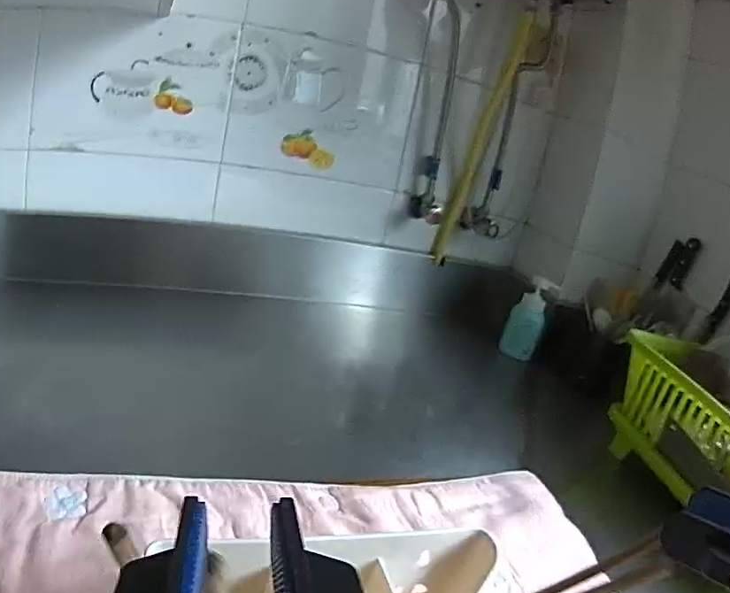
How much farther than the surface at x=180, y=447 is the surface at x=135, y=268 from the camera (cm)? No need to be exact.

approx. 37 cm

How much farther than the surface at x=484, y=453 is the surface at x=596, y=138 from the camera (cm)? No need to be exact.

approx. 30 cm

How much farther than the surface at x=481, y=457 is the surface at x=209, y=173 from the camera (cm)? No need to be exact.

approx. 23 cm

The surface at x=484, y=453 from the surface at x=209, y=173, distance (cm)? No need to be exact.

approx. 63 cm

